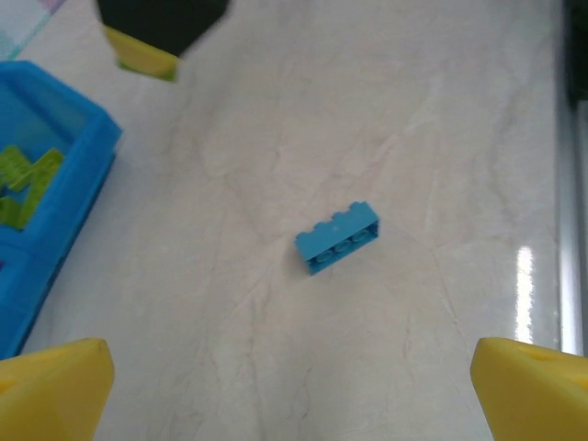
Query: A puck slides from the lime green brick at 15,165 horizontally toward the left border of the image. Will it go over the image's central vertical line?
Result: no
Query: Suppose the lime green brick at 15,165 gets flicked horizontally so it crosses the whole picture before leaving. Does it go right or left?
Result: right
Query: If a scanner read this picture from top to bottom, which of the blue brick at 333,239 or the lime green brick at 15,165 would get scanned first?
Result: the lime green brick
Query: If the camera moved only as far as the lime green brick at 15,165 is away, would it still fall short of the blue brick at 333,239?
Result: no
